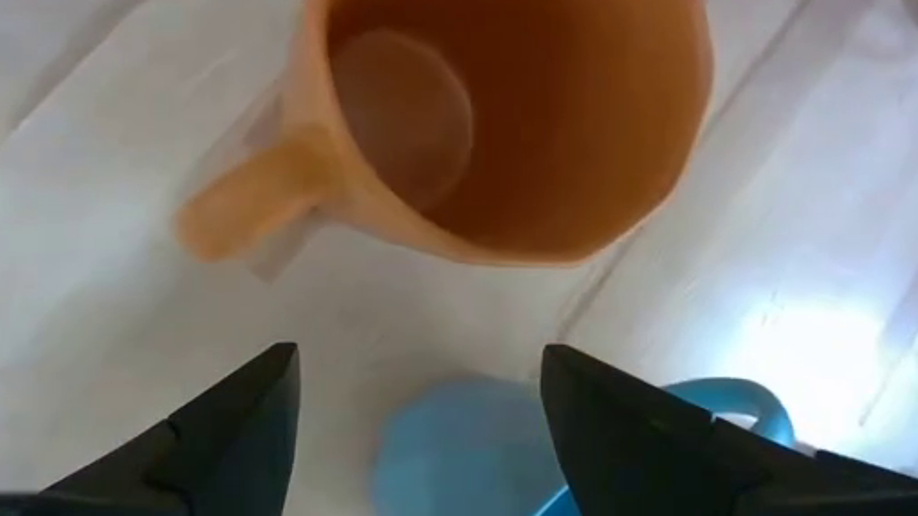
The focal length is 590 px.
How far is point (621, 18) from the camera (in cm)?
13.5
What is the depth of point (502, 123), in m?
0.19
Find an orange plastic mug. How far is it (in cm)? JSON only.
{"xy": [567, 29], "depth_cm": 14.9}
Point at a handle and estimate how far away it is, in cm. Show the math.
Position in the image: (278, 186)
Edges: (239, 166), (277, 228)
Apparent size = sqrt((277 - 239)^2 + (228 - 166)^2) = 73 px
True size: about 1.4 cm
Distance from the camera = focal length * true size / apparent size = 590 * 1.4 / 73 = 11.3 cm
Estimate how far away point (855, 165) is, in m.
0.28
